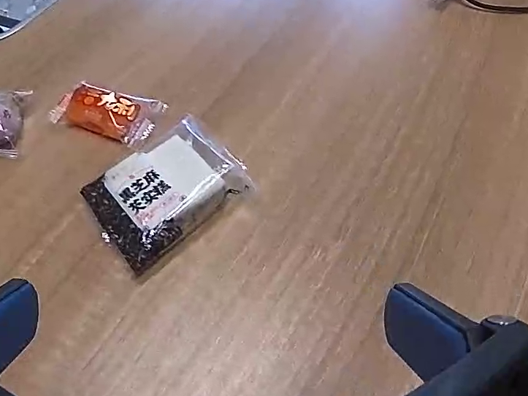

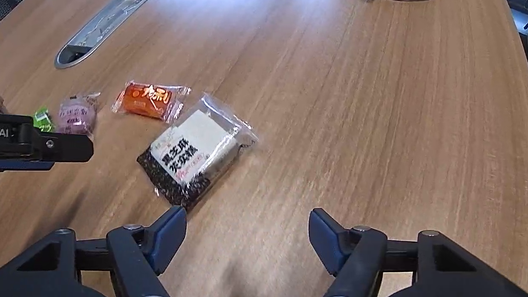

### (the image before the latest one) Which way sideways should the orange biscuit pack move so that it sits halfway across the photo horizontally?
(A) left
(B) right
B

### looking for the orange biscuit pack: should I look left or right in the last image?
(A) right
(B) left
B

